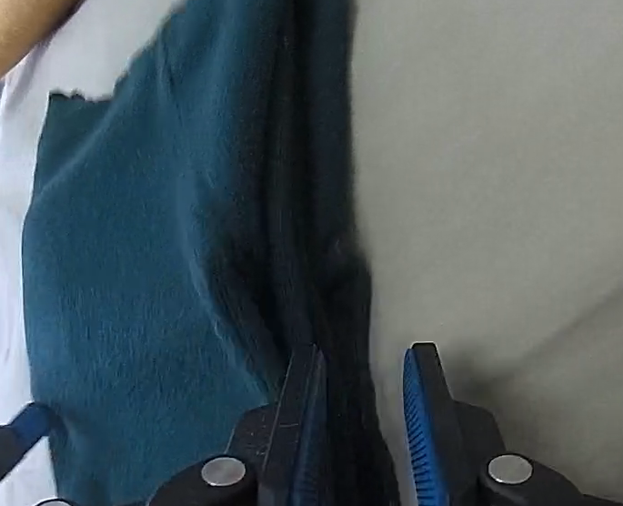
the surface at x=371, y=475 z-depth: 147 millimetres.
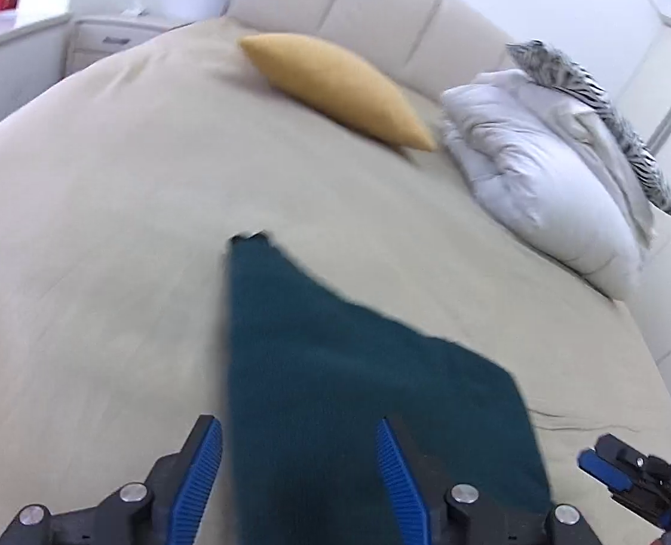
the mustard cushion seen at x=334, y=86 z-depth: 584 millimetres.
